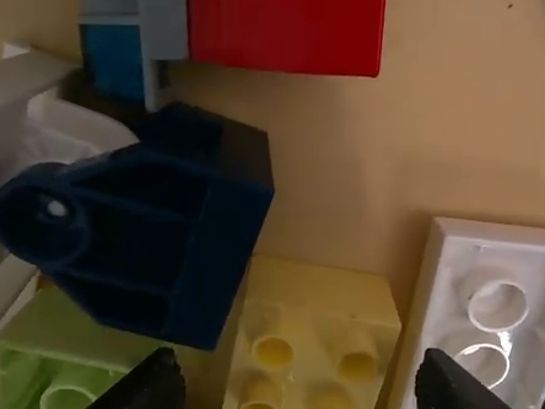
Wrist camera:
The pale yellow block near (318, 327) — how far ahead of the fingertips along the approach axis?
0.005 m
